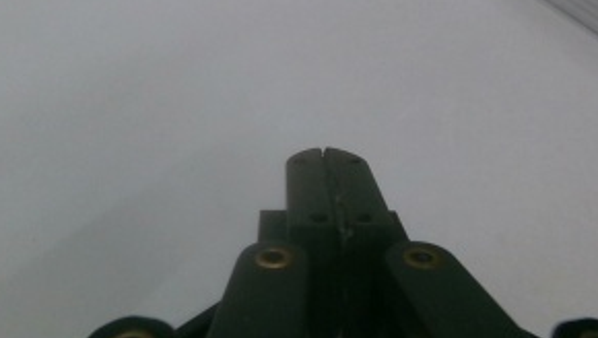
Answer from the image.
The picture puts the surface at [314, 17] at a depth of 235 millimetres.
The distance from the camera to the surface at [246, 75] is 206 millimetres.
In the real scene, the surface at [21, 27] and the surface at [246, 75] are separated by 104 millimetres, point to point.
